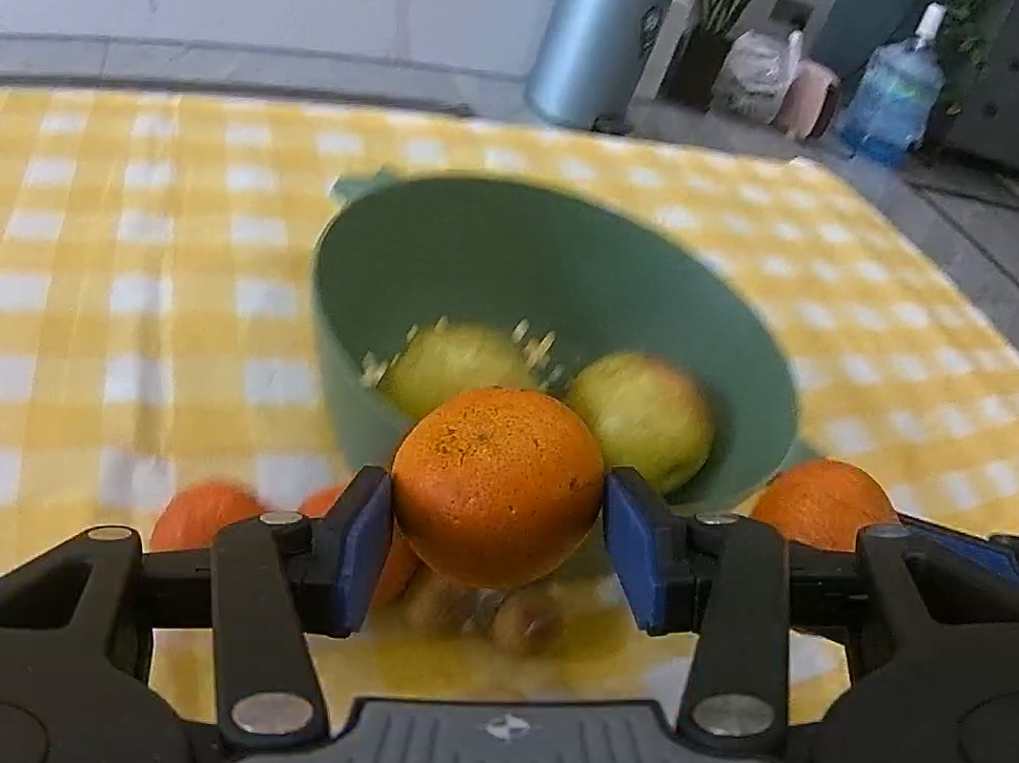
Input: Camera distance of the green bowl (mm)? Tell me briefly.
Output: About 367 mm.
Input: I'm curious how wide the orange near (500, 472) is. I need it in mm. Answer in a sentence.
Output: That'd be about 38 mm.
Input: Which of the yellow-green fruit near (646, 411) and the orange near (500, 472) is the camera farther from? Answer in a sentence.
Output: That would be the yellow-green fruit.
